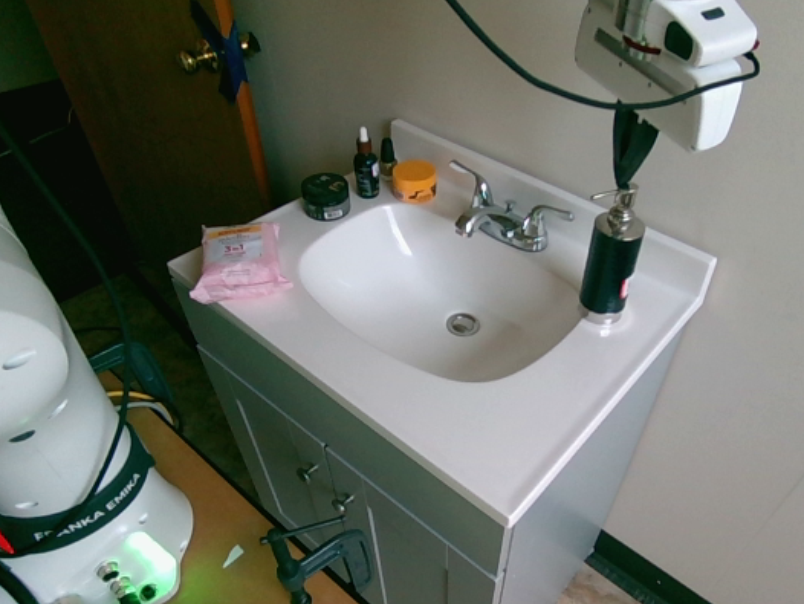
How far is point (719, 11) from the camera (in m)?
0.49
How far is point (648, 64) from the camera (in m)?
0.56
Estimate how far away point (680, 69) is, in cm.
52.3
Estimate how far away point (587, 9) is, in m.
0.60
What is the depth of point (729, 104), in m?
0.52
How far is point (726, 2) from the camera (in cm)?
49.9
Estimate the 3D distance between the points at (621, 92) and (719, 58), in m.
0.13
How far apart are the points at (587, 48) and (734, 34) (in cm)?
17.6
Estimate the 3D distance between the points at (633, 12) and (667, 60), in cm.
5.0
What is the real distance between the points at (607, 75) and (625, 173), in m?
0.10
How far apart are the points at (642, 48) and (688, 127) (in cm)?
8.3
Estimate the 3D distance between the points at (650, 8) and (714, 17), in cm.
5.2
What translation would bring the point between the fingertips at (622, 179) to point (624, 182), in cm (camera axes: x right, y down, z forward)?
-0.1, 0.6, -0.9
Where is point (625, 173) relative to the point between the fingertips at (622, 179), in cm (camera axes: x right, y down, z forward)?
-0.3, 0.0, -2.4
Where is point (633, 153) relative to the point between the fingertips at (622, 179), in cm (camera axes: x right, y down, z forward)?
-0.1, -1.3, -4.9
